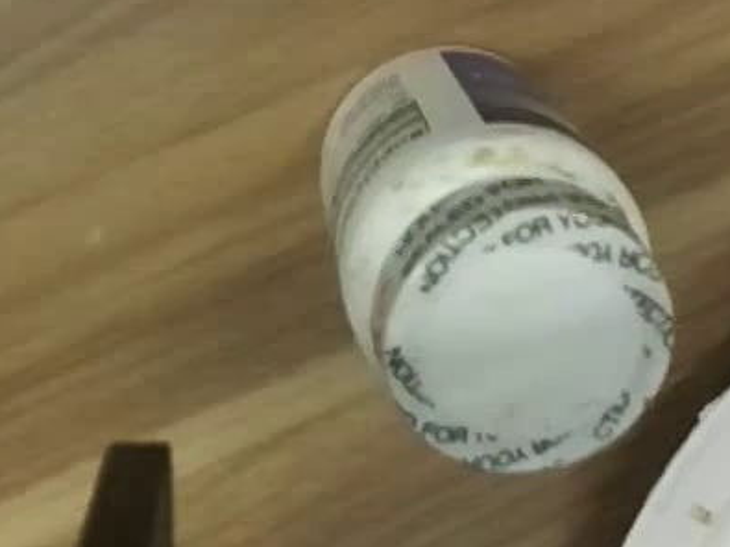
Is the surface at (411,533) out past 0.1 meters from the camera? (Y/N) Y.
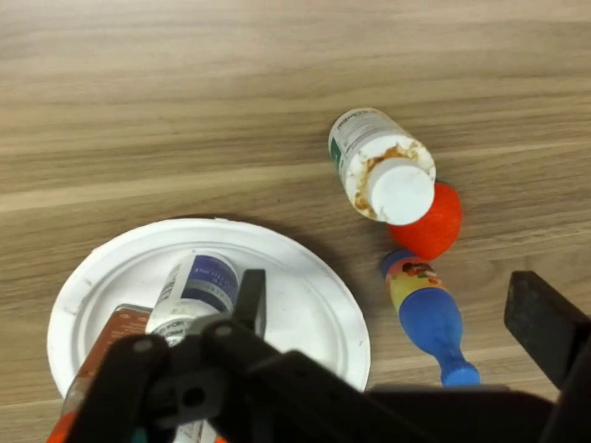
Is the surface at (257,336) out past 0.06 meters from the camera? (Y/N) Y.
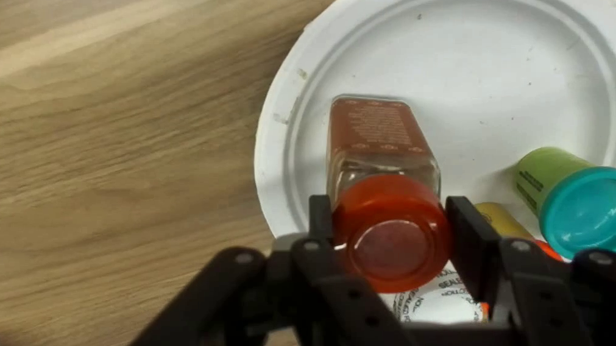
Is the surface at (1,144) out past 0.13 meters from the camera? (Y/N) Y.
